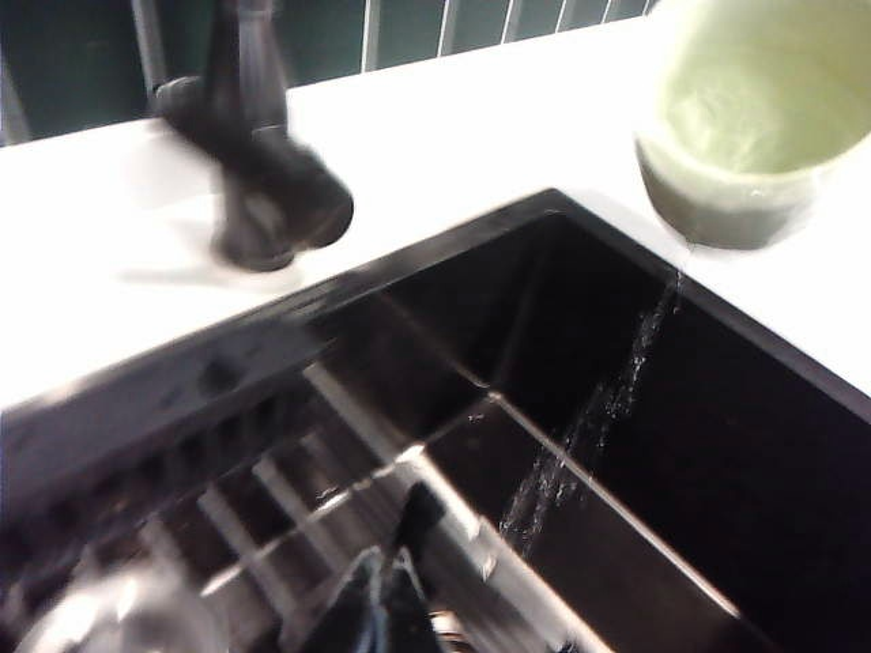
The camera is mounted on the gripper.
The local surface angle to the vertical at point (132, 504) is 1°.
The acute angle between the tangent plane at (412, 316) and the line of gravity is 3°.
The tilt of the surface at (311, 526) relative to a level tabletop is 4°.
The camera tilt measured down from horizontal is 44°.
